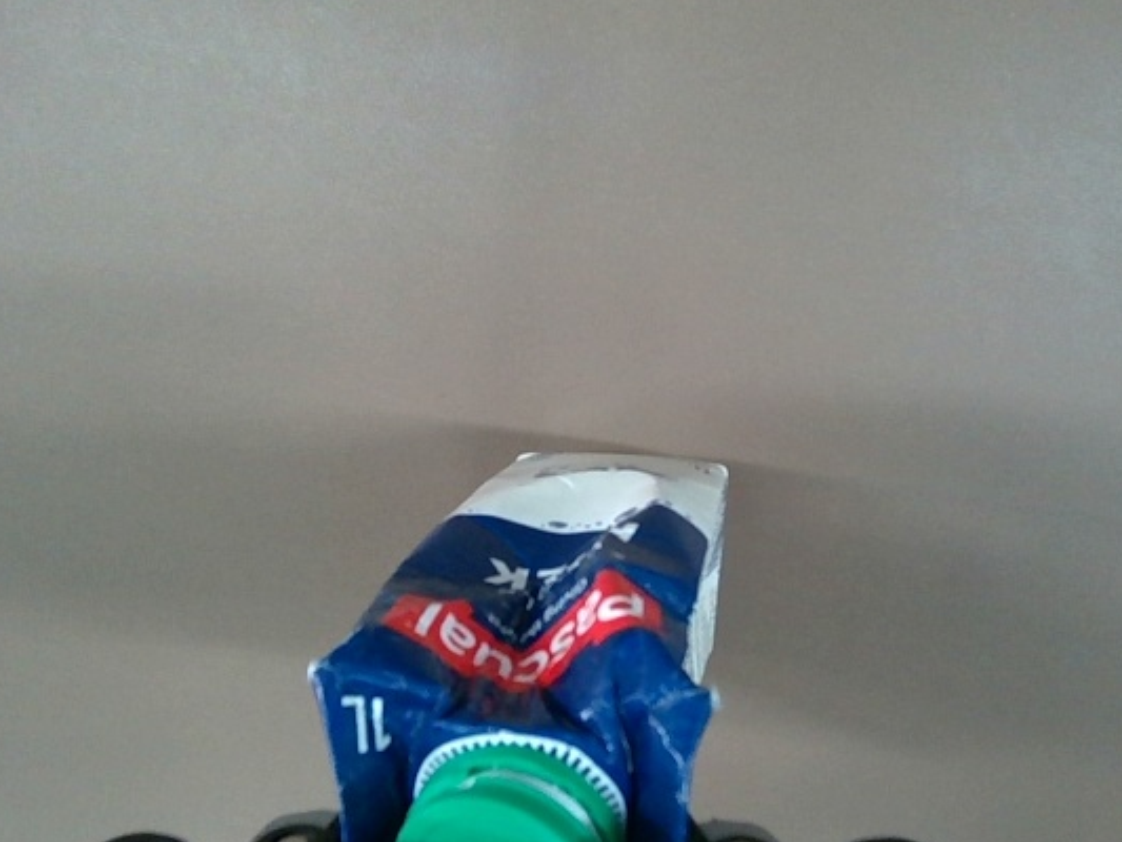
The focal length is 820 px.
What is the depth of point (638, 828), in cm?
11.1
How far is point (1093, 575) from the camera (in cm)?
32.1
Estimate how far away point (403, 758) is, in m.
0.12
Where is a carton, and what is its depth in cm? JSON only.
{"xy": [537, 630], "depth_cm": 13.9}
